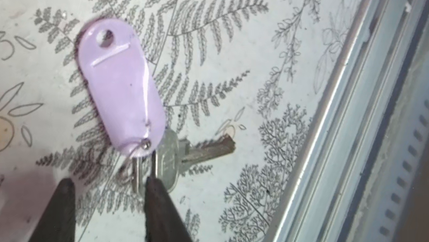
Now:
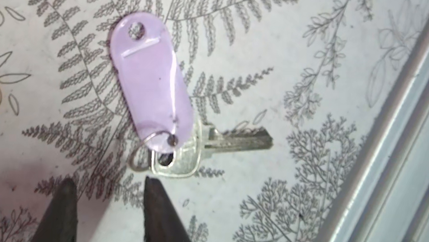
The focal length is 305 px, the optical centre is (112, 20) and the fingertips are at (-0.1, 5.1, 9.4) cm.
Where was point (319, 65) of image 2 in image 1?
[282, 64]
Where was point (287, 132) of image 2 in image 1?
[259, 123]
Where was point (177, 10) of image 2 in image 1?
[176, 26]
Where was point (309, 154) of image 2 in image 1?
[274, 139]
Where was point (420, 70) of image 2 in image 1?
[348, 59]
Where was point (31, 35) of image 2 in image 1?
[43, 63]
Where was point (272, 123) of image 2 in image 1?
[248, 118]
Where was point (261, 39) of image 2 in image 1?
[241, 46]
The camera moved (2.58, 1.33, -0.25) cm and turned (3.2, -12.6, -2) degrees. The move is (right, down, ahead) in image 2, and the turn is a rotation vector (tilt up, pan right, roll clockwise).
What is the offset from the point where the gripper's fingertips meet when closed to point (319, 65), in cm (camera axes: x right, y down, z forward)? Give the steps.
Same point in image 1: (282, 64)
Lens distortion: small
Corrected for the turn = (282, 64) rotated by (-3.2, 12.6, 2) degrees = (384, 99)
Shift in x = 384 - 319 = 65 px
Pixels from centre = 384 - 112 = 272 px
Depth = (focal length · move right - pixels from centre · move ahead) / shift = (305 · 2.58 - 272 · (-0.25)) / 65 = (786.9 - (-68)) / 65 = 854.9 / 65 = 13.2 cm
Right of the camera ≈ 9.0 cm
Down from the camera ≈ 1.8 cm
From the fingertips = (right, down, depth) - fingertips = (9.0, 1.8, 13.2) - (-0.1, 5.1, 9.4) = (9.1, -3.3, 3.8) cm
Between the fingers? no
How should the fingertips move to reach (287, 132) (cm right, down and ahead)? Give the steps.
Same point in image 1: (259, 123)
Lens distortion: small
Corrected for the turn = (259, 123) rotated by (-3.2, 12.6, 2) degrees = (353, 167)
Shift in x = 353 - 287 = 66 px
Pixels from centre = 353 - 112 = 241 px
Depth = (focal length · move right - pixels from centre · move ahead) / shift = (305 · 2.58 - 241 · (-0.25)) / 66 = (786.9 - (-60.25)) / 66 = 847.15 / 66 = 12.8 cm
Right of the camera ≈ 7.4 cm
Down from the camera ≈ 4.4 cm
From the fingertips = (right, down, depth) - fingertips = (7.4, 4.4, 12.8) - (-0.1, 5.1, 9.4) = (7.5, -0.7, 3.4) cm
Between the fingers? no
